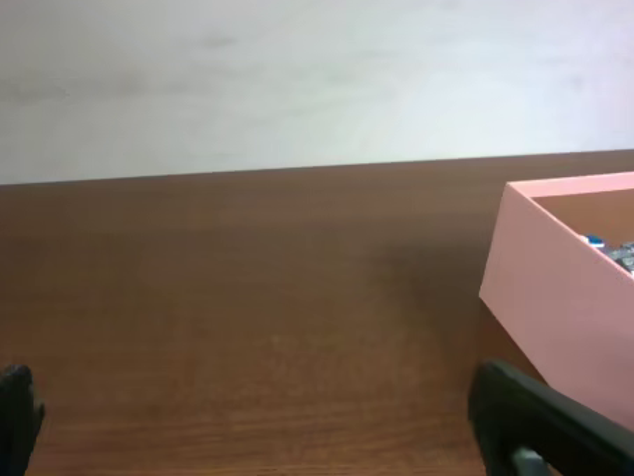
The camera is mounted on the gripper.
The box at 612,344 lies ahead of the gripper tips, along the gripper axis, by 11.9 cm.
I need to move sideways to line up with the box at 612,344, and the move is 19.1 cm to the right.
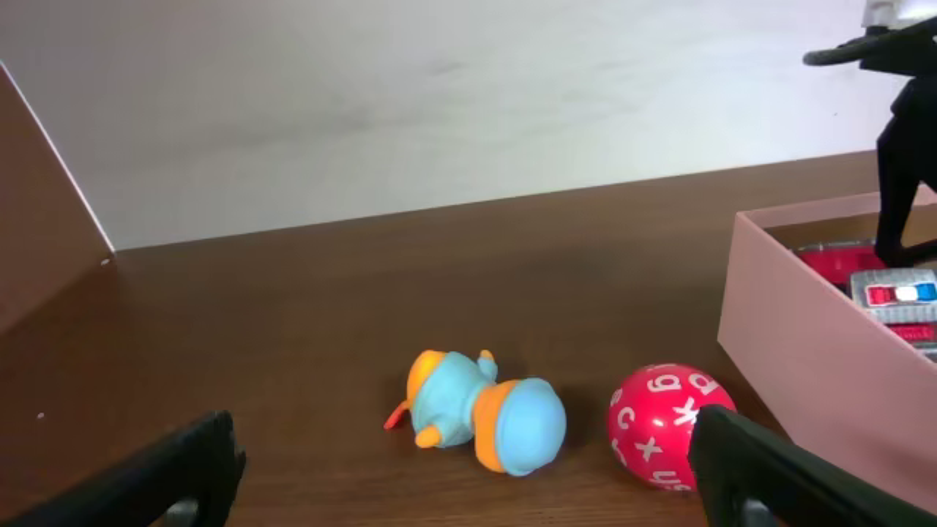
The red ball at 659,400 lies ahead of the gripper tips, along the gripper axis, by 11.3 cm.
I need to move sideways to line up with the blue-and-orange duck toy at 463,407, and the move is 0.4 cm to the left.
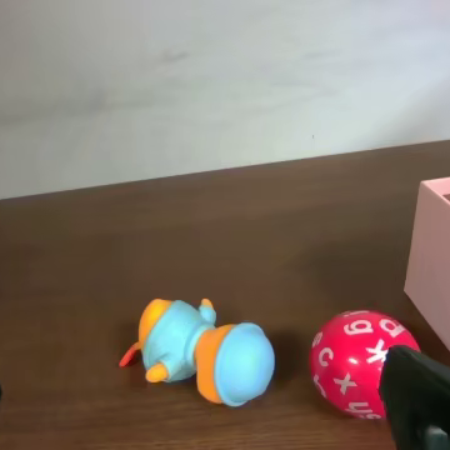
The blue-and-orange duck toy at 186,348 lies ahead of the gripper tips, along the gripper axis, by 14.4 cm.
I need to move sideways to line up with the red ball at 354,339, and the move is 9.5 cm to the right.
